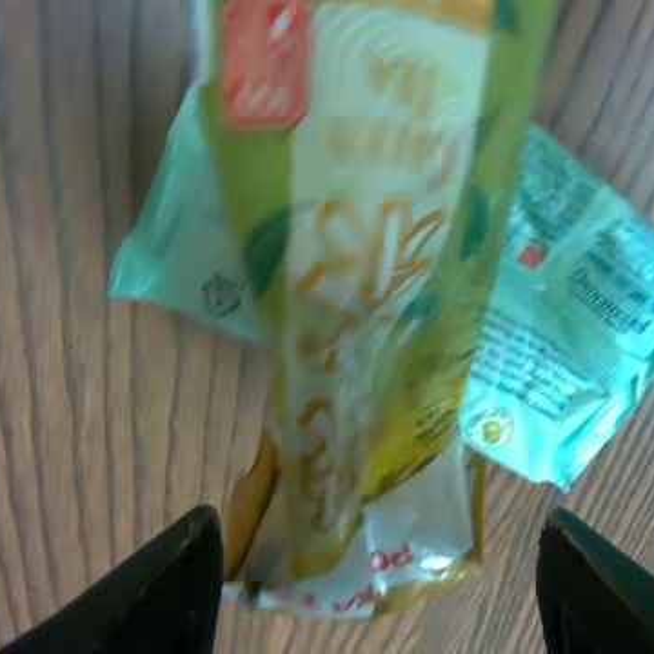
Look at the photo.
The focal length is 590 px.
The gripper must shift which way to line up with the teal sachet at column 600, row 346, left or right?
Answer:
right
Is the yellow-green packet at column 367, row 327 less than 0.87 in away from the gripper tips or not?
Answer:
no
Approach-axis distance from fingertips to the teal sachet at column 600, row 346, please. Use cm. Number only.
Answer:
3.9
